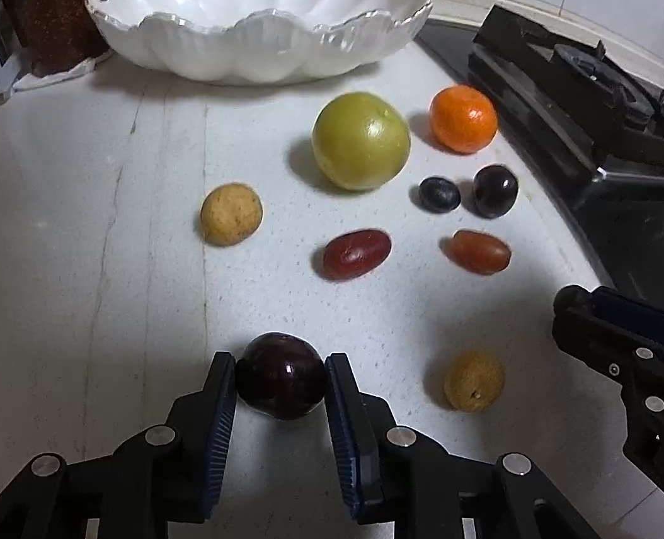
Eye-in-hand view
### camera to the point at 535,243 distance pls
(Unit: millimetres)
193 millimetres

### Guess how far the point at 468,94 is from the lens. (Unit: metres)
0.211 metres

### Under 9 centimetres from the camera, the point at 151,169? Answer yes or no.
No

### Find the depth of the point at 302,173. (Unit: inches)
7.9 inches

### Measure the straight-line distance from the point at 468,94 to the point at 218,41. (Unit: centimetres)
15.1 centimetres

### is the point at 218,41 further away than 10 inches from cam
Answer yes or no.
No

